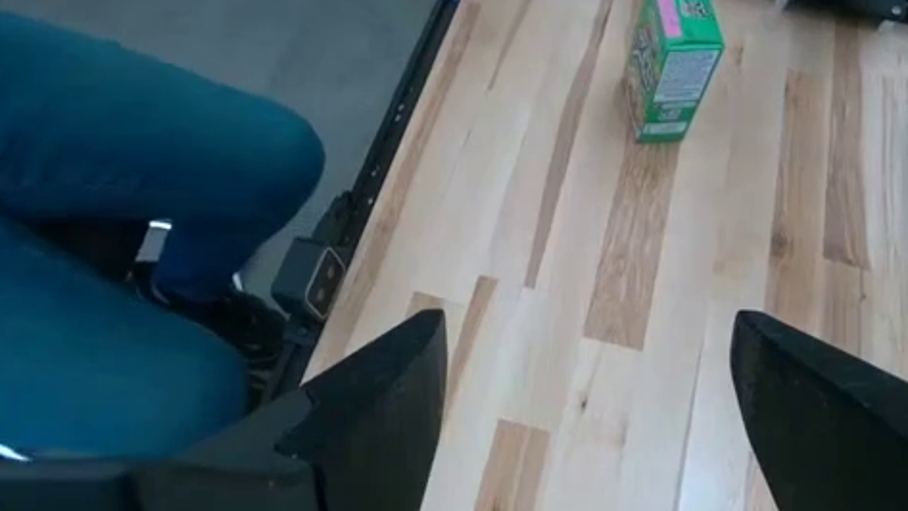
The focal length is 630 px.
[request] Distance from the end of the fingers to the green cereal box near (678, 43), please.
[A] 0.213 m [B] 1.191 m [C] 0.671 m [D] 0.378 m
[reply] D
